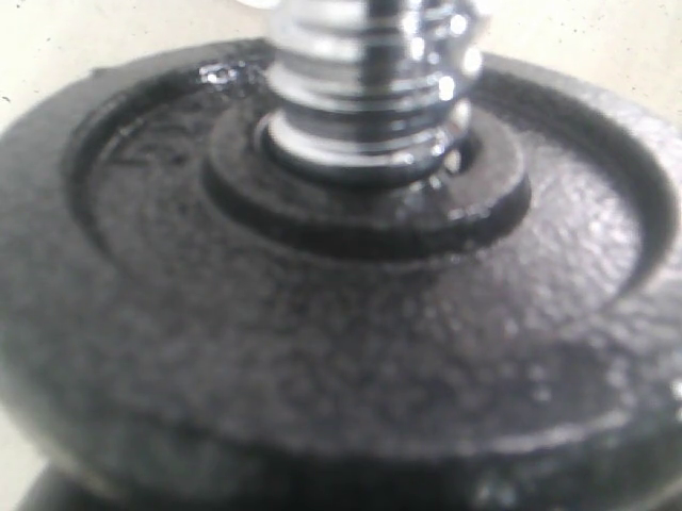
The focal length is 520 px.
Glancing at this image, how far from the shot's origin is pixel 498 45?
26.4cm

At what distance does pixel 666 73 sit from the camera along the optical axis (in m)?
0.250

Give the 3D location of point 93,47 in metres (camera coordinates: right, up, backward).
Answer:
(-0.141, 0.106, -0.305)

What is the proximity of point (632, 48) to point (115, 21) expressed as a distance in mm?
276

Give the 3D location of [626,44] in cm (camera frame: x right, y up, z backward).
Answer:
(13.8, 9.0, -25.5)

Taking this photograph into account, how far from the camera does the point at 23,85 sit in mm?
308

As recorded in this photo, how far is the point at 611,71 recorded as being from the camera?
25.4 centimetres

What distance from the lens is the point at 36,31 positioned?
31.3 centimetres

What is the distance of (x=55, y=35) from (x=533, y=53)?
26.7 cm

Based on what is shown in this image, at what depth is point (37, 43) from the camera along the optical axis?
1.021 feet

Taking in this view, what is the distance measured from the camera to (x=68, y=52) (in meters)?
0.307

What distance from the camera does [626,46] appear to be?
25.5 cm

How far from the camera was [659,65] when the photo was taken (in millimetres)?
251

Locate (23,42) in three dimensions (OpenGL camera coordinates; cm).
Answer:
(-18.6, 11.2, -31.3)
